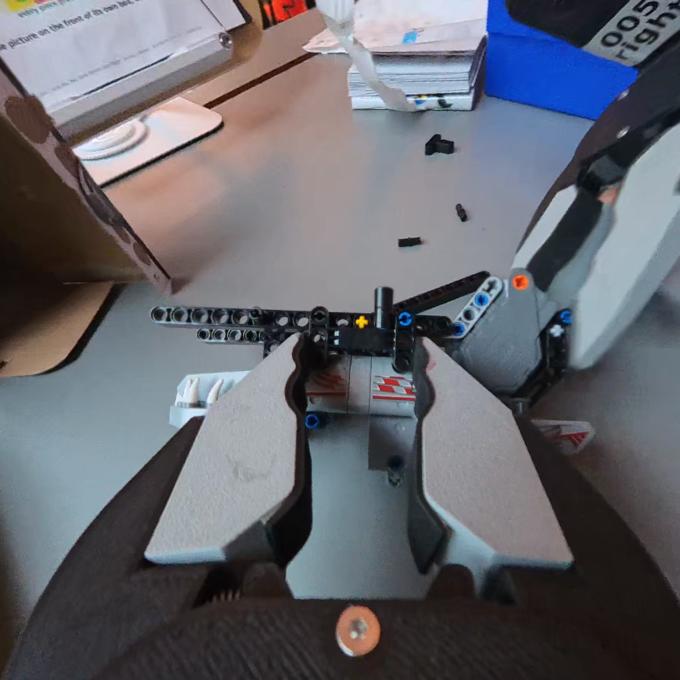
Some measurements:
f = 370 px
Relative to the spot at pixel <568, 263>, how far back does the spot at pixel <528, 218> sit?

7.9 cm

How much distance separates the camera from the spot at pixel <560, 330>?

14.7 cm

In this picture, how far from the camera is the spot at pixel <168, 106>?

50.0 cm

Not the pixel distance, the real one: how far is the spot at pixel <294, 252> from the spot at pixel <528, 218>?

17.4 cm

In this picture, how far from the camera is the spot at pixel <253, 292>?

26.6 cm

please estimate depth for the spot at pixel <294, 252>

28.7 cm

